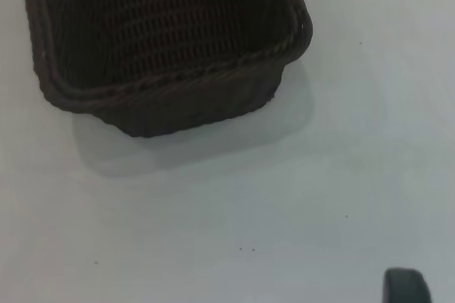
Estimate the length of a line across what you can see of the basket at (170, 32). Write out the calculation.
True span ≈ 19.8 cm
Edge pixels: (30, 31), (311, 31)
Span in pixels = 311 − 30 = 281 px
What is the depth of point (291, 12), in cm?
43.7
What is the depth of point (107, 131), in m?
0.51
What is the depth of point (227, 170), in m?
0.49
